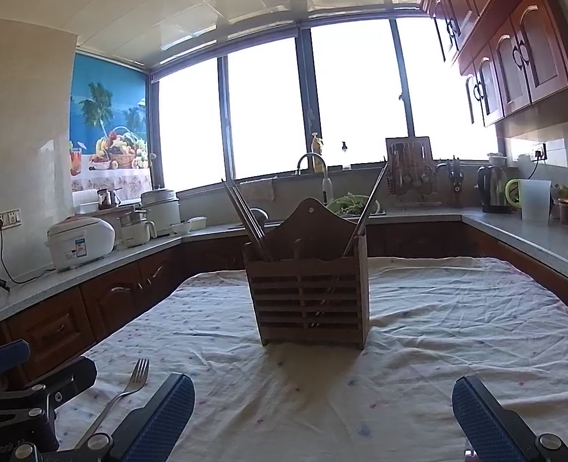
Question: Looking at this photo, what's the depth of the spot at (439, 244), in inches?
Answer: 49.9 in.

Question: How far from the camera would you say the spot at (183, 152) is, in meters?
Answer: 2.437 m.

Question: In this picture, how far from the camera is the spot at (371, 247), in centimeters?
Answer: 136.8 cm.

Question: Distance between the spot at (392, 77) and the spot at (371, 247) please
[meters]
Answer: 1.336 m.

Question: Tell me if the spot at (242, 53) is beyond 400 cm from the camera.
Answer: Nope.

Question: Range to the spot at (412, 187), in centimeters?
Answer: 161.9 cm.

